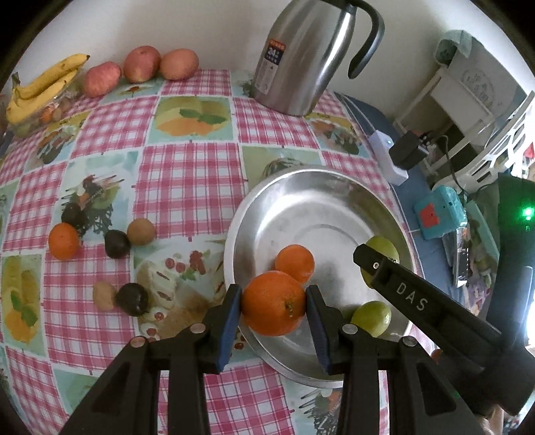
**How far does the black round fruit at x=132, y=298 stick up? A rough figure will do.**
about 0.02 meters

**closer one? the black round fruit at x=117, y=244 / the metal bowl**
the black round fruit

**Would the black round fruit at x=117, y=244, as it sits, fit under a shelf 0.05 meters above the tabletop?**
yes

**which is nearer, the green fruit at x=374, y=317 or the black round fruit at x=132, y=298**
the black round fruit

